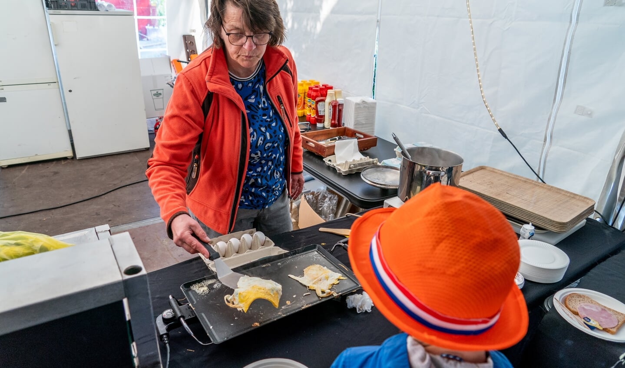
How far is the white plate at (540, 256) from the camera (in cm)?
140.7
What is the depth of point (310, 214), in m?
2.736
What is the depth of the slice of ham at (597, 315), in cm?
123.5
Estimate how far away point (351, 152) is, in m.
2.348
